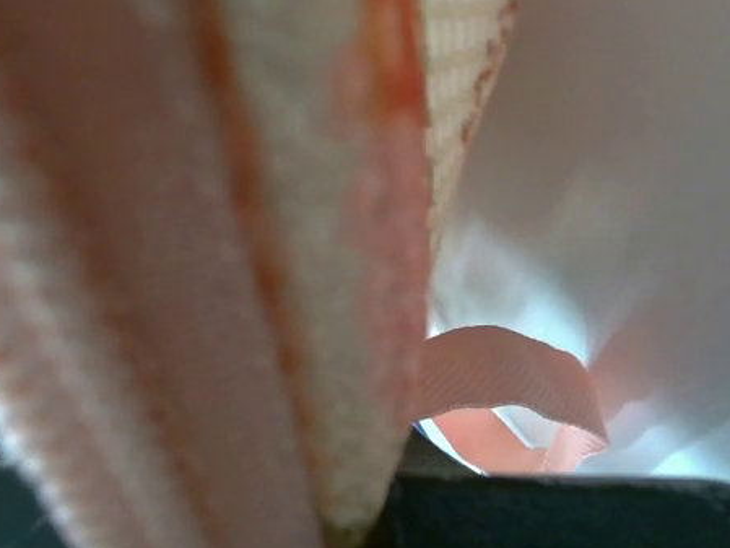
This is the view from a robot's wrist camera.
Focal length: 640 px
depth at point x=537, y=356: 0.147 metres
point x=590, y=378 depth value: 0.156 metres
distance between point x=711, y=537 and point x=587, y=509: 0.006 metres
real distance point x=456, y=496 to point x=381, y=487: 0.004 metres
front-most of point x=711, y=537, point x=511, y=366: Point x=711, y=537
distance from camera to point x=587, y=509: 0.035 metres
3D distance between point x=511, y=366 and point x=537, y=356: 0.008 metres
viewer distance to point x=381, y=487: 0.035 metres
